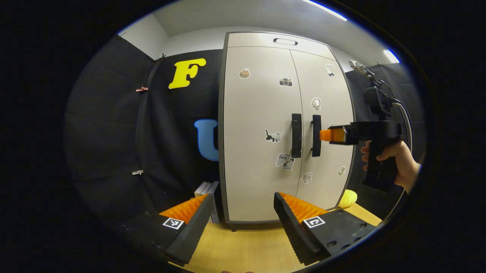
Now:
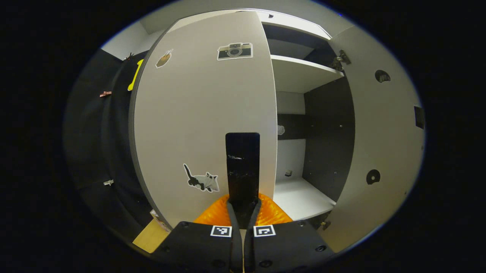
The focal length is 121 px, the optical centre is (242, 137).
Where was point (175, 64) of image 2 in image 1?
[253, 77]
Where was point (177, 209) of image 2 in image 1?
[246, 164]
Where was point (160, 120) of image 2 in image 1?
[246, 106]
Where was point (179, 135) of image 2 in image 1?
[259, 114]
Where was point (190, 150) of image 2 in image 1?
[266, 122]
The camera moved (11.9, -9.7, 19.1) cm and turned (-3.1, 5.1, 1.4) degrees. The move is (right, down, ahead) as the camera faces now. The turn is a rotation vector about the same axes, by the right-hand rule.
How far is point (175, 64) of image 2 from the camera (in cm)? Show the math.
In image 1: (253, 77)
Lens distortion: too large to triangulate
Depth ≈ 15.6 cm
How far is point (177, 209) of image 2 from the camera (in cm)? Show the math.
In image 1: (246, 164)
Lens distortion: too large to triangulate
Depth ≈ 18.8 cm
